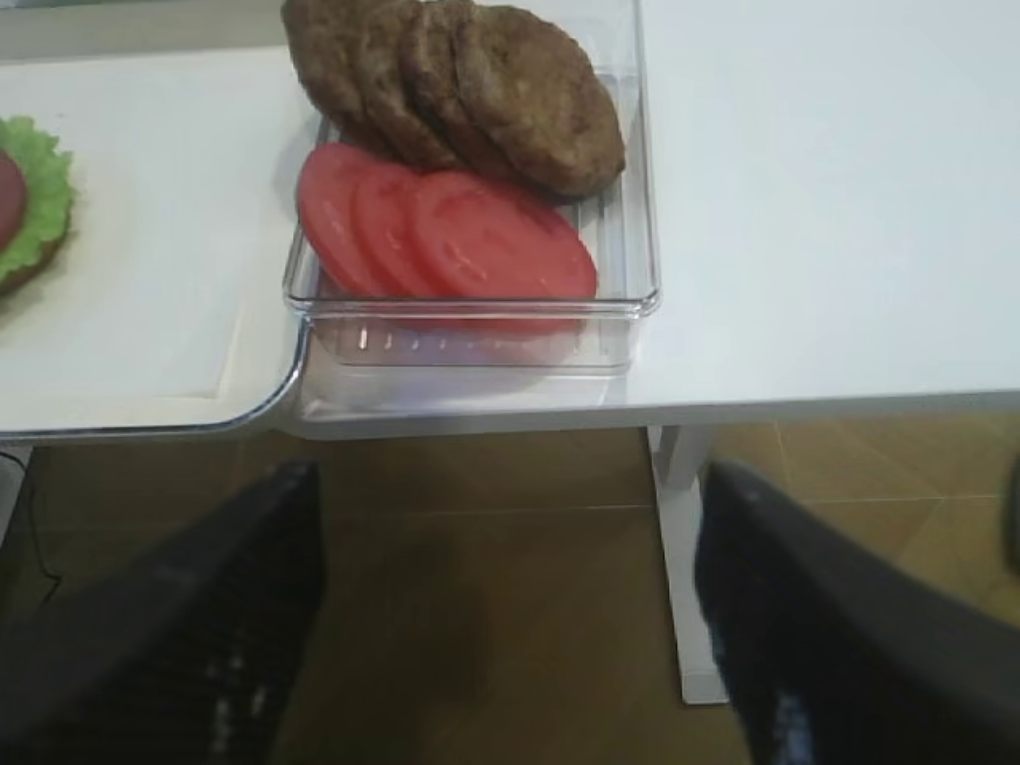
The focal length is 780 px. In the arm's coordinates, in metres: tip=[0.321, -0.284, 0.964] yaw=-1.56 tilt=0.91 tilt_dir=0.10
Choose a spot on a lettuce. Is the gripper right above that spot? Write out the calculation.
Lettuce: at (47, 192)
Going straight down, the gripper lands at: (559, 671)
Gap right in the picture ~ -0.216 m
Gap up in the picture ~ 0.195 m
Picture right, in the arm's axes = (cos(yaw), sin(yaw)) = (cos(-1.56), sin(-1.56)) = (0.011, -1.000)
Picture up, in the arm's axes = (-sin(yaw), cos(yaw)) = (1.000, 0.011)
Move = gap right * picture right + gap up * picture up = -0.216 * (0.011, -1.000) + 0.195 * (1.000, 0.011) = (0.193, 0.218) m
New position = tip + move = (0.321, -0.284) + (0.193, 0.218) = (0.514, -0.066) m
Length of the move = sqrt(0.193**2 + 0.218**2) = 0.291 m
Lined up (within 0.02 m)? 0.291 >= 0.02, so no
